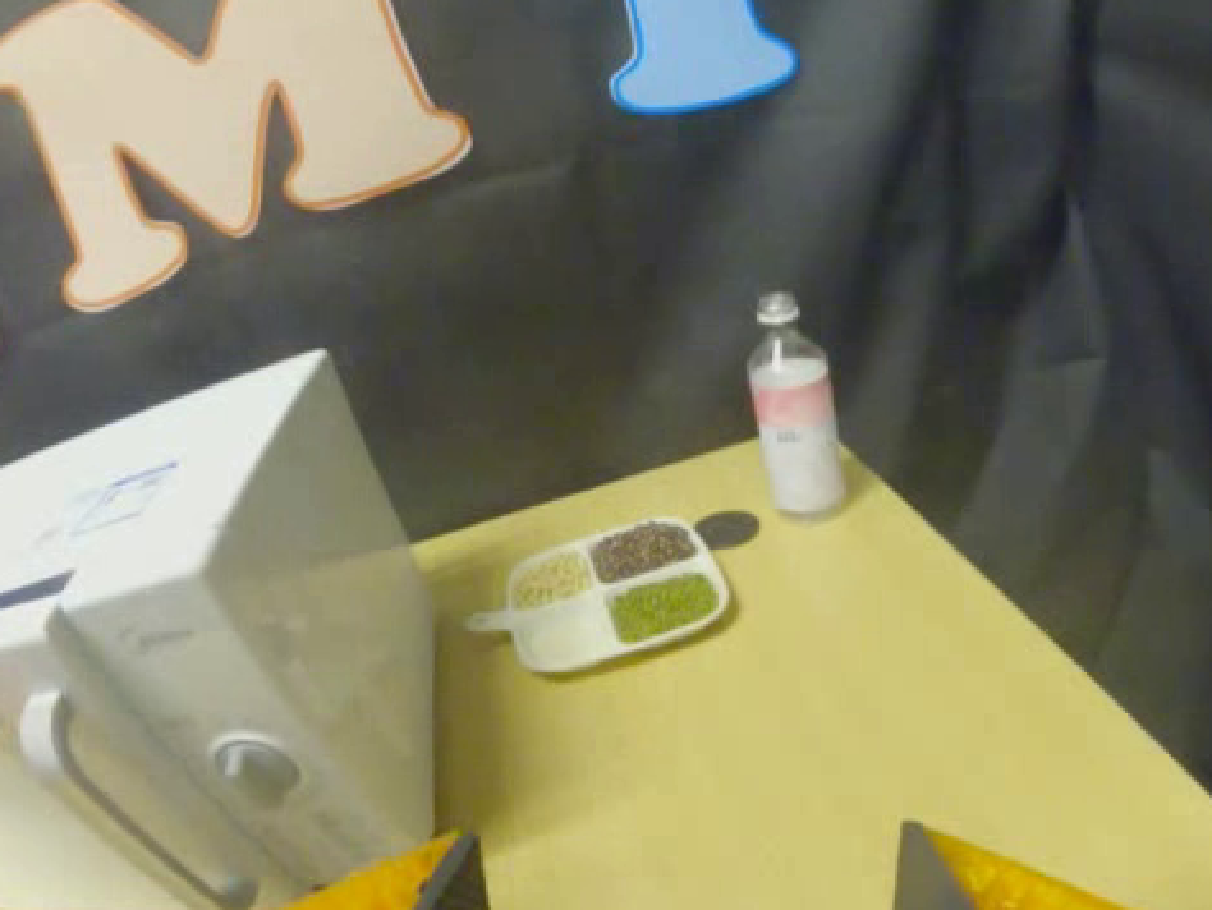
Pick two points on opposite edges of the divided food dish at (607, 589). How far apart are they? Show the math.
Actual span ≈ 17.1 cm
Edges: (501, 631), (719, 563)
Apparent span = √((719 - 501)² + (631 - 563)²) = 228 px
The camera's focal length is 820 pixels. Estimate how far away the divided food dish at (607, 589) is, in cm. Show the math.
Distance from the camera = focal length × actual span / apparent span = 820 × 17.1 / 228 = 61.5 cm
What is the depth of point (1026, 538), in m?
0.917
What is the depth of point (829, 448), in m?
0.626
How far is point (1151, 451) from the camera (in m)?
0.849
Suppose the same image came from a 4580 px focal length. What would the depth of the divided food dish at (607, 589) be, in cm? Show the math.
Distance from the camera = focal length × actual span / apparent span = 4580 × 17.1 / 228 = 343.5 cm
